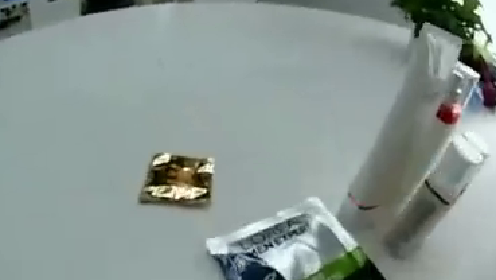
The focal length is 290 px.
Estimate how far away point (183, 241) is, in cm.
22.2
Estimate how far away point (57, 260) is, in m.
0.195
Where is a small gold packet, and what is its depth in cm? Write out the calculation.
Position in the image: (176, 179)
Endpoints: (146, 177), (211, 181)
Apparent span = √((211 − 146)² + (181 − 177)²) = 65 px
True span ≈ 6.1 cm
Distance = focal length × true span ÷ apparent span = 290 × 6.1 ÷ 65 = 27.2 cm
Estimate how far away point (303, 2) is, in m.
2.452
